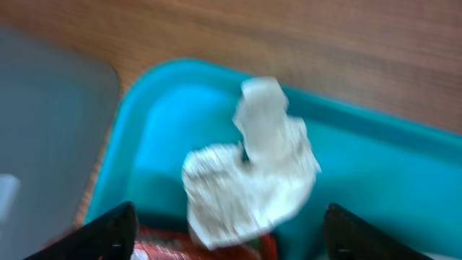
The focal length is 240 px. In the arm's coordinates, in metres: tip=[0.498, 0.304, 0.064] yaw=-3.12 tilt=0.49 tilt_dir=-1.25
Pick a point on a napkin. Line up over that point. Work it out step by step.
Napkin: pixel (249, 173)
Spot straight below the gripper: (238, 194)
Offset right in the picture: about 0.006 m
Offset up in the picture: about 0.012 m
Picture right, in the arm's axes = (cos(yaw), sin(yaw)) = (cos(-3.12), sin(-3.12)) = (-1.000, -0.022)
Picture up, in the arm's axes = (-sin(yaw), cos(yaw)) = (0.022, -1.000)
Move = offset right * picture right + offset up * picture up = 0.006 * (-1.000, -0.022) + 0.012 * (0.022, -1.000) = (-0.006, -0.012) m
Goal = tip + move = (0.498, 0.304) + (-0.006, -0.012) = (0.492, 0.292) m
Distance to move = sqrt((-0.006)^2 + (-0.012)^2) = 0.013 m
Lined up already (within 0.02 m)? 0.013 < 0.02, so yes
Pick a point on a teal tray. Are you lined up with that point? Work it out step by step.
Teal tray: pixel (167, 123)
Spot straight below the gripper: (238, 194)
Offset right in the picture: about -0.058 m
Offset up in the picture: about 0.042 m
Picture right, in the arm's axes = (cos(yaw), sin(yaw)) = (cos(-3.12), sin(-3.12)) = (-1.000, -0.022)
Picture up, in the arm's axes = (-sin(yaw), cos(yaw)) = (0.022, -1.000)
Move = offset right * picture right + offset up * picture up = -0.058 * (-1.000, -0.022) + 0.042 * (0.022, -1.000) = (0.059, -0.041) m
Goal = tip + move = (0.498, 0.304) + (0.059, -0.041) = (0.557, 0.263) m
Distance to move = sqrt(0.059^2 + (-0.041)^2) = 0.072 m
Lined up (within 0.02 m)? 0.072 >= 0.02, so no
